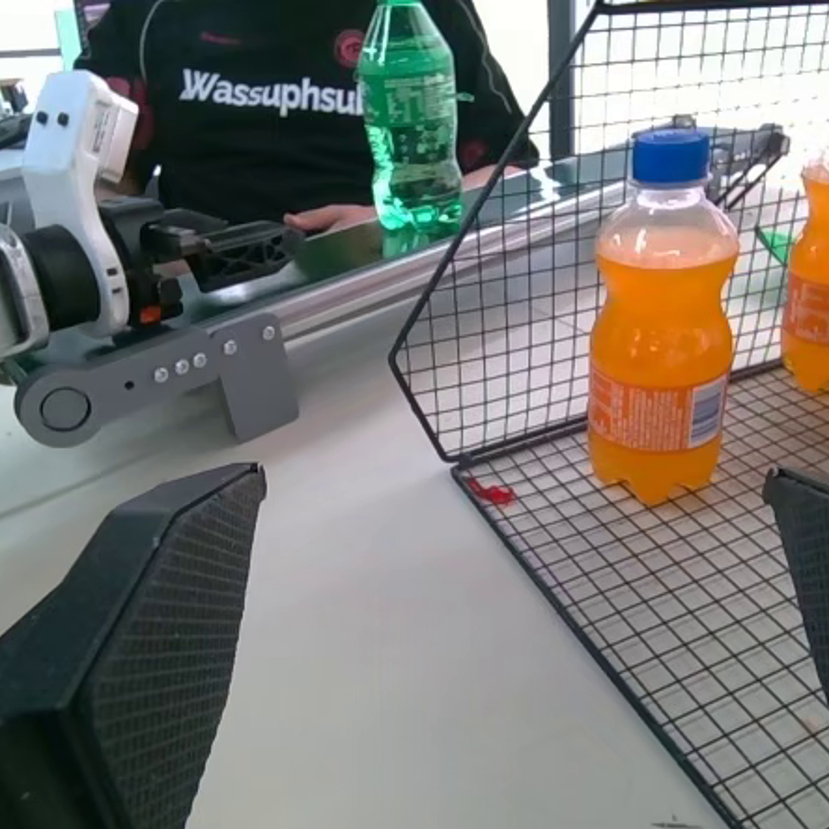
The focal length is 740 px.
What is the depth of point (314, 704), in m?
0.267
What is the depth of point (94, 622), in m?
0.061
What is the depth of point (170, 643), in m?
0.070
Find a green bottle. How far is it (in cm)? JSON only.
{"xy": [407, 64], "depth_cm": 48.0}
